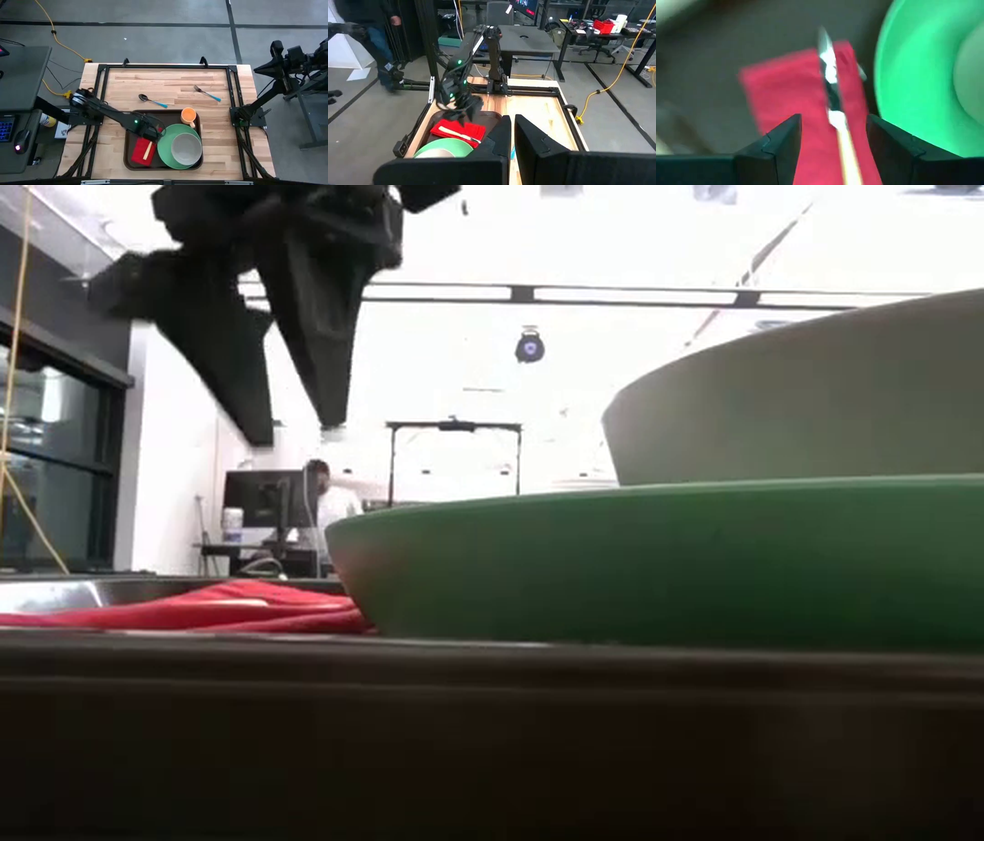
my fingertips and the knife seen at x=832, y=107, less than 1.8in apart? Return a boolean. False
